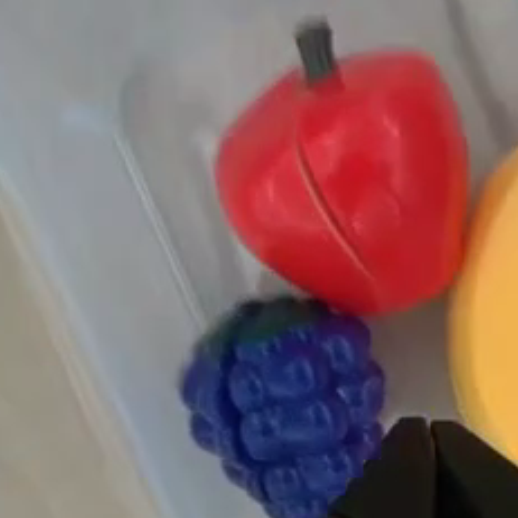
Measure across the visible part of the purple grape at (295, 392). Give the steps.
True size ~ 4.8 cm
Edge pixels: (223, 469), (362, 321)
Size in pixels = sqrt((362 - 223)**2 + (469 - 321)**2) = 203 px
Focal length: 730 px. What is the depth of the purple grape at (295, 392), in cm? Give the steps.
Distance from the camera = focal length * true size / size in pixels = 730 * 4.8 / 203 = 17.3 cm
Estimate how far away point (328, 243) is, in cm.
15.9
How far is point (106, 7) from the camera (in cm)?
20.0
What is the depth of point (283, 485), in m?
0.173
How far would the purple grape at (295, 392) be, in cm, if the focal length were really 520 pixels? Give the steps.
Distance from the camera = focal length * true size / size in pixels = 520 * 4.8 / 203 = 12.3 cm
